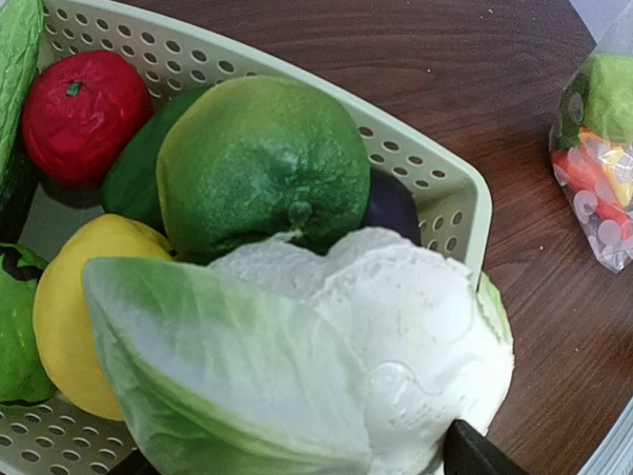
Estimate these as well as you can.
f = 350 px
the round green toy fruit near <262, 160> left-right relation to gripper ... Left.
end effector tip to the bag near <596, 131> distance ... 31 cm.
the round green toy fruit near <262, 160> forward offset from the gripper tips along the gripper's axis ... 3 cm.
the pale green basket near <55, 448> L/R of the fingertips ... Left.
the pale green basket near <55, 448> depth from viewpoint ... 12 cm.
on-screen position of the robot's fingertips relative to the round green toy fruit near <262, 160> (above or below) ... Below.
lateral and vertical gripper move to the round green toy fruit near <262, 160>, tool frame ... Left by 2 cm, then up by 7 cm.
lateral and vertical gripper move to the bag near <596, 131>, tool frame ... Right by 23 cm, then up by 9 cm.
